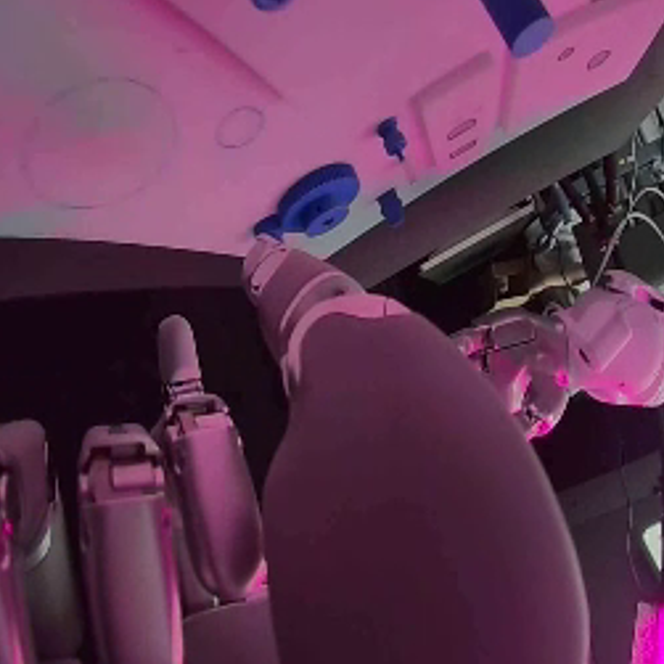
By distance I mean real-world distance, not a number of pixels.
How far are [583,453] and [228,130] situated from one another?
3058 millimetres

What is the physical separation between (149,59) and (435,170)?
0.284 metres

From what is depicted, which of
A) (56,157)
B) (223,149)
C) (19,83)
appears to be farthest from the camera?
(223,149)

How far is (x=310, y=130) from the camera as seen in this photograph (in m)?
0.192

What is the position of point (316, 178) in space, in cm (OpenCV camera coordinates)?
(-0.9, -8.2, 23.2)

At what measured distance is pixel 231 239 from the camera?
0.874 feet

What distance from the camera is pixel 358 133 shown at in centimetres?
21.6

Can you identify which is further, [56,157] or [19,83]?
[56,157]

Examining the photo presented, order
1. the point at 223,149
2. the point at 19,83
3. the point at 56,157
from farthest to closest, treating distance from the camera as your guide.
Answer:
the point at 223,149 > the point at 56,157 > the point at 19,83

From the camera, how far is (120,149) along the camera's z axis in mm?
129

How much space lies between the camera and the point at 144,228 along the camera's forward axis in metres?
0.194

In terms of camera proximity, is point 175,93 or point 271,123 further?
point 271,123

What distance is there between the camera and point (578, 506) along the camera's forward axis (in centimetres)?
217.7

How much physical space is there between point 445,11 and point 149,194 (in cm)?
16.2

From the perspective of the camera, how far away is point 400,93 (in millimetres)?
196

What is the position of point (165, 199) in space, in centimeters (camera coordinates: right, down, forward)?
(-9.0, -6.1, 18.0)

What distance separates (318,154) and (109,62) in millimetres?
143

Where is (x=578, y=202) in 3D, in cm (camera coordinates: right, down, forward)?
(57.9, -25.5, 73.2)

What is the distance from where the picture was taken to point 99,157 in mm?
125

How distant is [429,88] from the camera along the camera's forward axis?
0.200 metres

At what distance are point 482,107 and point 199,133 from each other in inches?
7.60

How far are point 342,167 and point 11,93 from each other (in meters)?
0.198

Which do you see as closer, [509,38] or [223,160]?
[509,38]
